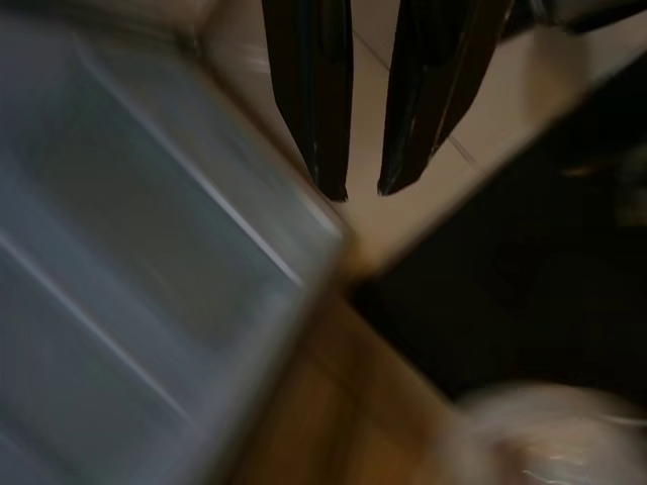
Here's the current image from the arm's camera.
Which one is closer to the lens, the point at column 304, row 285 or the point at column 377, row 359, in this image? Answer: The closer one is the point at column 304, row 285.
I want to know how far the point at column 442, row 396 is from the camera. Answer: Its depth is about 89.0 cm.
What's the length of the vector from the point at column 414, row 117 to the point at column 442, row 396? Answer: They're about 92.2 cm apart.
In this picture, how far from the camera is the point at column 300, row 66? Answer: Somewhere near 6.7 cm.
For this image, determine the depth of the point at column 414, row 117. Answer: The camera is 7.4 cm from the point at column 414, row 117.
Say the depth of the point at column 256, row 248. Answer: About 65.9 cm from the camera.
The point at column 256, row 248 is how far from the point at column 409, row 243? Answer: Somewhere around 32.3 cm.
